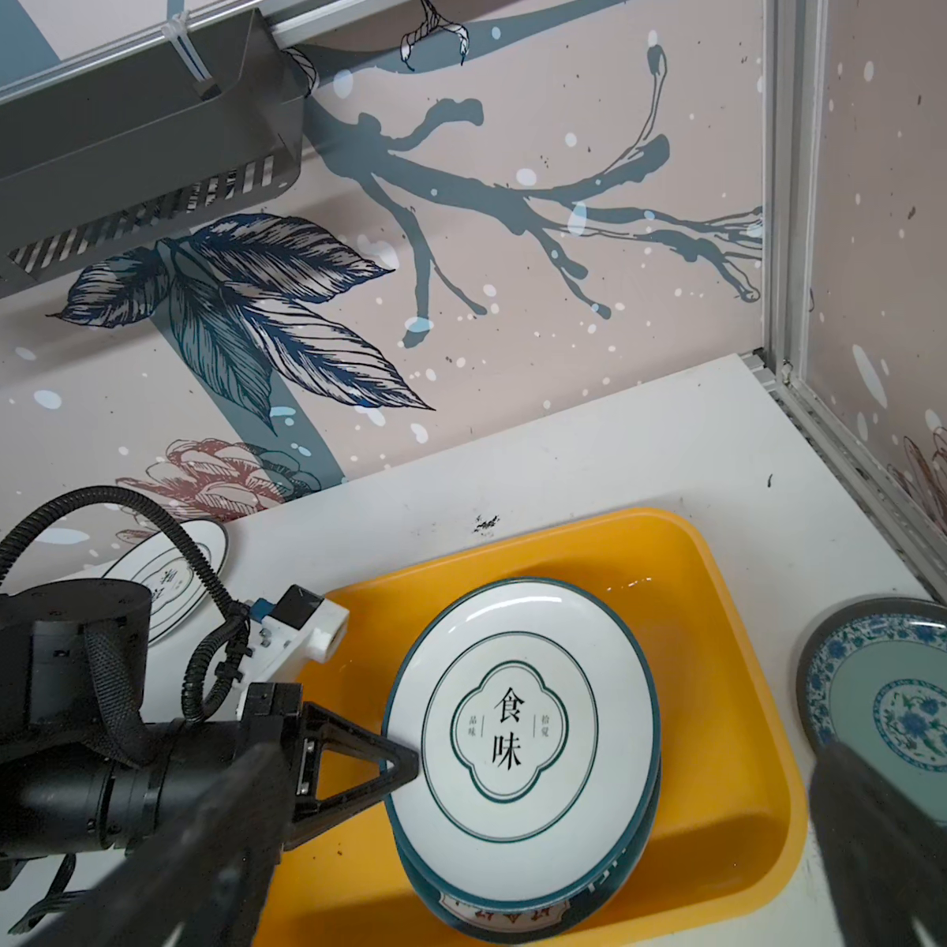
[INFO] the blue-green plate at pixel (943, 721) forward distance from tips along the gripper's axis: 17.4 cm
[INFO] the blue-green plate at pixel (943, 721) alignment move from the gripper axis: Right: 25.0 cm, down: 19.8 cm
